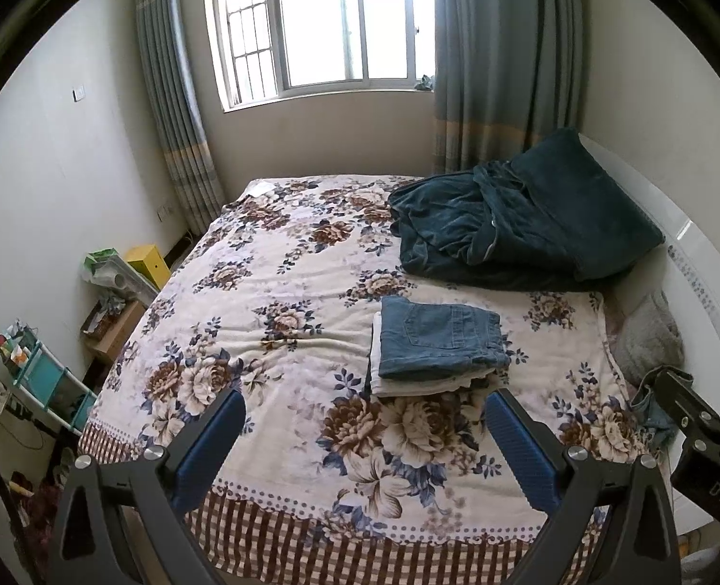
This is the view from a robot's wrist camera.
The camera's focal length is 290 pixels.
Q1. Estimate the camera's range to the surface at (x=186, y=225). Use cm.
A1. 219.2

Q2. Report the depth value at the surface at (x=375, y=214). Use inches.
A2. 50.4

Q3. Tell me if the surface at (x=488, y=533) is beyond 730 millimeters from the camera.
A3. No

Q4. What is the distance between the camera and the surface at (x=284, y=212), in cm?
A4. 136.3

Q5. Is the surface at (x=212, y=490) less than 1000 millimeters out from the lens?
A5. Yes

